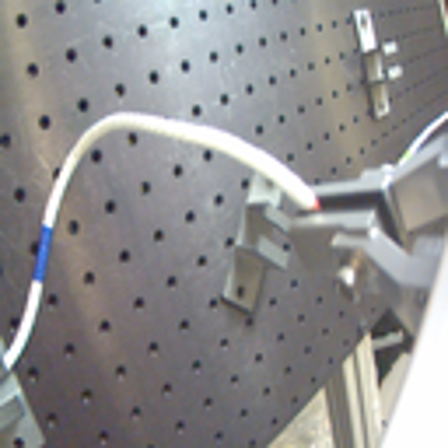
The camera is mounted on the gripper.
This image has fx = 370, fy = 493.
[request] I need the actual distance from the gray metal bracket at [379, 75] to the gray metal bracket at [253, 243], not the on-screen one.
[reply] About 220 mm.
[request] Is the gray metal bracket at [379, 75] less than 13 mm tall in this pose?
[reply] No.
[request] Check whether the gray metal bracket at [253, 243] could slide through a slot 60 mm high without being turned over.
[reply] Yes.
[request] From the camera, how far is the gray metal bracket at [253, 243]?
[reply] About 274 mm.
